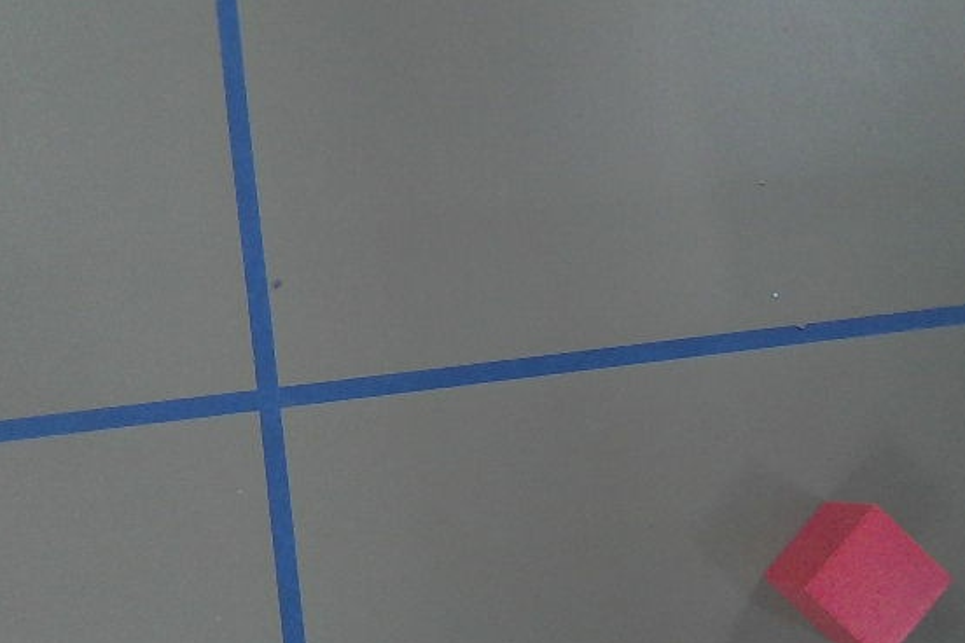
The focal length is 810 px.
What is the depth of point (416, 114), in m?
0.408
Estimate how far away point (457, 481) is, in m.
0.395
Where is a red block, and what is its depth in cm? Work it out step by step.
Pixel: (862, 580)
Endpoints: (817, 626), (899, 528)
Size in pixels = sqrt((899 - 817)^2 + (626 - 528)^2) = 128 px
Physical size ≈ 5.9 cm
Depth = focal length * physical size / size in pixels = 810 * 5.9 / 128 = 37.3 cm
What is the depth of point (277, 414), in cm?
39.0
